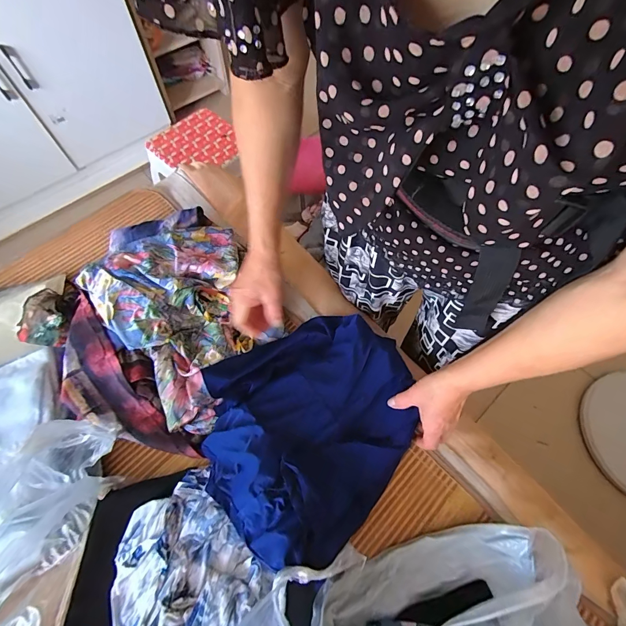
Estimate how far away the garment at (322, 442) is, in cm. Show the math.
Endpoints: (319, 317), (319, 570)
Physical size ~ 33.7 cm
Apparent size = 570 - 317 = 253 px
Focal length ~ 340 px
Distance = focal length * physical size / apparent size = 340 * 33.7 / 253 = 45.3 cm
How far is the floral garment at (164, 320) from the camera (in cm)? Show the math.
Endpoints: (109, 236), (217, 404)
Physical size ~ 30.5 cm
Apparent size = sqrt((217 - 109)**2 + (404 - 236)**2) = 200 px
Distance = focal length * physical size / apparent size = 340 * 30.5 / 200 = 51.9 cm
